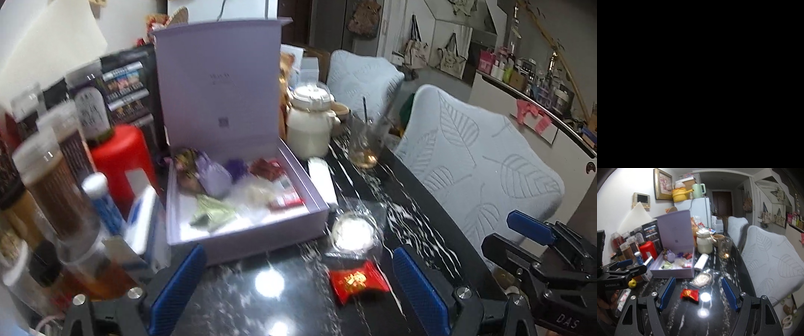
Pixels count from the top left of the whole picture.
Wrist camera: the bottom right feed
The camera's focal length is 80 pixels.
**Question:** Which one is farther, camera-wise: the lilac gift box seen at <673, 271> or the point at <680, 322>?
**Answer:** lilac gift box seen at <673, 271>

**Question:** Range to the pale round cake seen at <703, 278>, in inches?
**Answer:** 12.8

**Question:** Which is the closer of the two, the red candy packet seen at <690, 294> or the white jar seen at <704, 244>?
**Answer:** red candy packet

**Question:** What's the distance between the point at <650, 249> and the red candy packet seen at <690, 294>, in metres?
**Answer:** 0.344

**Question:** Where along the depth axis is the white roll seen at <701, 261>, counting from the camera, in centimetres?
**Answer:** 42.5

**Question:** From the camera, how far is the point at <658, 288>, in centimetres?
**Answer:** 31.6

